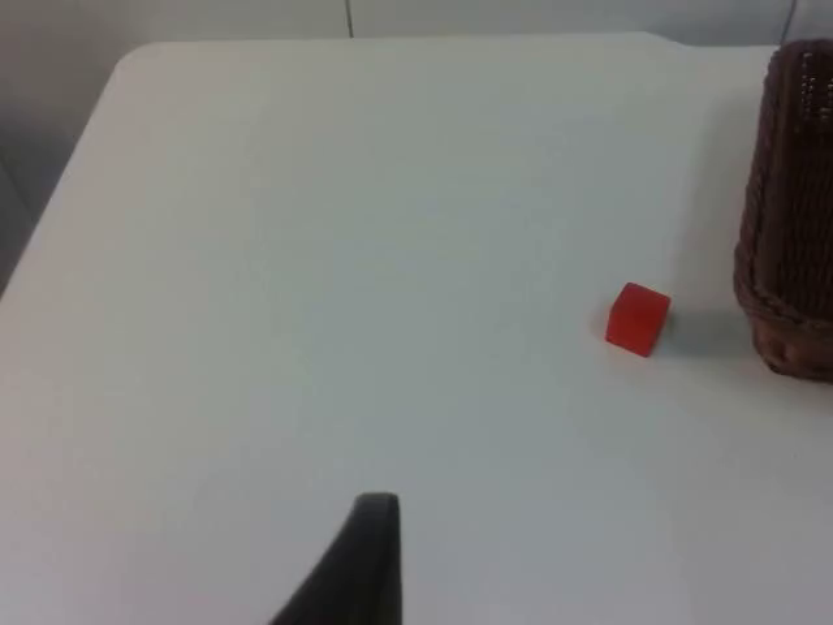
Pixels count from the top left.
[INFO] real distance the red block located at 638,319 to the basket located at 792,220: 17 centimetres
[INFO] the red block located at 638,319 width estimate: 3 centimetres
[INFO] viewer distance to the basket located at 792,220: 56 centimetres
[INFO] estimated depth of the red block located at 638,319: 48 centimetres
